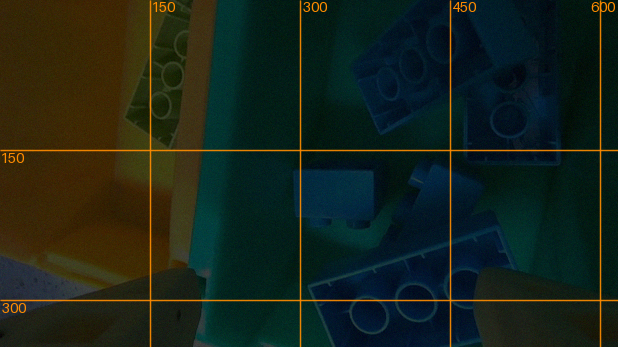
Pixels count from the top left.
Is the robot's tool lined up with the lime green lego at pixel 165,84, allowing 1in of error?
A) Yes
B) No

B)

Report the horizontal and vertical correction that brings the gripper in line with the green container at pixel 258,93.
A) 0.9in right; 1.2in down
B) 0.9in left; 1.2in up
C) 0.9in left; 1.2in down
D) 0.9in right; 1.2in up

B)

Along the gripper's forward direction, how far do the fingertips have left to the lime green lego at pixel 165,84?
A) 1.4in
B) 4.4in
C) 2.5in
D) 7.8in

B)

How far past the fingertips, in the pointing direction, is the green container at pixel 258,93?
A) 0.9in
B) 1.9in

B)

